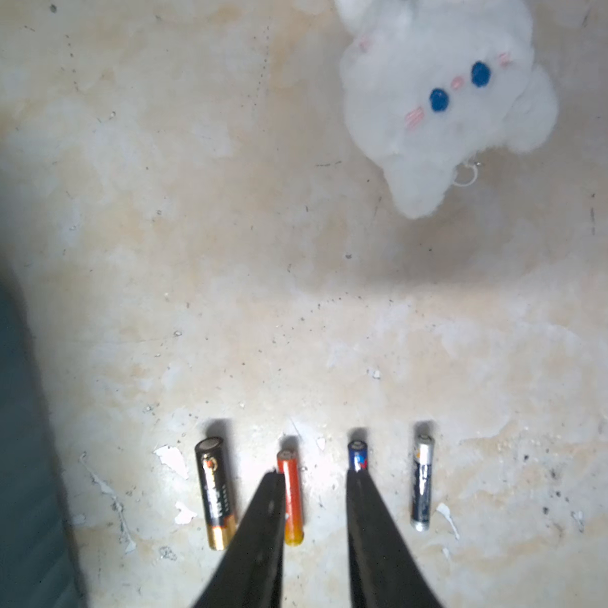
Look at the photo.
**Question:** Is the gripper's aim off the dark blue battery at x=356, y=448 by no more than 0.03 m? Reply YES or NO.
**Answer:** NO.

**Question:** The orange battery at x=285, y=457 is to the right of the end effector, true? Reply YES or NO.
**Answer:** NO.

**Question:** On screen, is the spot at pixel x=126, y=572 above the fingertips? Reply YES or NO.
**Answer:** NO.

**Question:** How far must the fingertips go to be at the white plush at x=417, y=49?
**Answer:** 0.136 m.

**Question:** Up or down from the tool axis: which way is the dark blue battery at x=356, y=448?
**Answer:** Down.

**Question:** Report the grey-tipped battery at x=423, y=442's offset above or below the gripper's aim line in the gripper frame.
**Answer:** Down 0.042 m.

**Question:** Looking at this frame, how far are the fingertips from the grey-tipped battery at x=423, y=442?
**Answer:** 0.088 m.

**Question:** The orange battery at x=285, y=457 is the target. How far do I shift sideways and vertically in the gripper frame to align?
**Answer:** Left 0.012 m / down 0.051 m.

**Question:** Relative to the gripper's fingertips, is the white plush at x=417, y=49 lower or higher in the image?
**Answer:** Higher.

